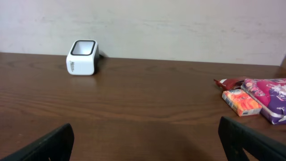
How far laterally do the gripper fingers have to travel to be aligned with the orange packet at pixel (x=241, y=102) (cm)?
24.0 centimeters to the right
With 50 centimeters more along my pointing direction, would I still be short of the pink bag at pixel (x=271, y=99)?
no
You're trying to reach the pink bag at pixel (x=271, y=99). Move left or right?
right
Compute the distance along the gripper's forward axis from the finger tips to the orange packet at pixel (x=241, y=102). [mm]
226 millimeters
